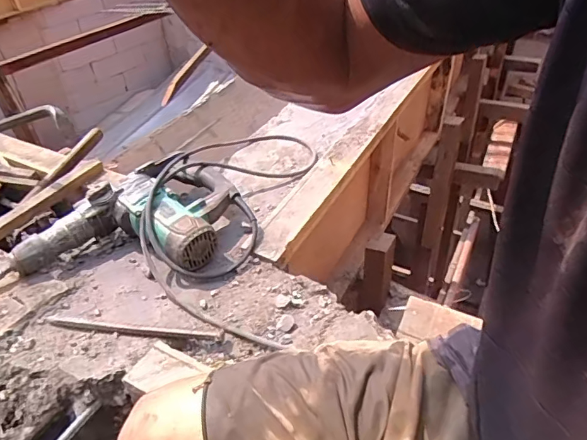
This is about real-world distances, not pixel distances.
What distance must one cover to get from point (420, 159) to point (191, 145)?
789 mm

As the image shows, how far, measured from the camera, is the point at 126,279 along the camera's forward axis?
2.370 ft

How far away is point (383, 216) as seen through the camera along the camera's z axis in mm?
1331

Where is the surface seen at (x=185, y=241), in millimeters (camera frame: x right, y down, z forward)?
(-166, 32, 692)

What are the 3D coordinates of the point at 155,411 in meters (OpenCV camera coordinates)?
(-0.138, 0.192, 0.448)

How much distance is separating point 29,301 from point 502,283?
2.153 feet

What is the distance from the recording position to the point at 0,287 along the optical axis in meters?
0.70

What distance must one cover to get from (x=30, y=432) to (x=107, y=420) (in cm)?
9.9

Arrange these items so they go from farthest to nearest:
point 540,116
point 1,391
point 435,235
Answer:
point 435,235
point 1,391
point 540,116

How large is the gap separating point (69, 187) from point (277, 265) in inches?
18.22

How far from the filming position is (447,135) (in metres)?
1.58

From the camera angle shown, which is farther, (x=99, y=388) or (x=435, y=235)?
(x=435, y=235)

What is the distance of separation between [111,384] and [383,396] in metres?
0.36

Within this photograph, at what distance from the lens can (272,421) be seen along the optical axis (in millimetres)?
424

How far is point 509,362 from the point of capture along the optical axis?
31.0 cm

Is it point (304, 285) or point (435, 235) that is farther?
point (435, 235)

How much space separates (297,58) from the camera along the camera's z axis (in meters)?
0.28

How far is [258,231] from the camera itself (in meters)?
0.78

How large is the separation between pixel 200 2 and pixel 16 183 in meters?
0.89

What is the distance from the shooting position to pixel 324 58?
297 millimetres

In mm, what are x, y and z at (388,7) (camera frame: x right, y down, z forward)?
(56, -125, 273)

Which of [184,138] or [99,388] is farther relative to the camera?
[184,138]

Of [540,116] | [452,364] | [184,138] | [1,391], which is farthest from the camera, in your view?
[184,138]
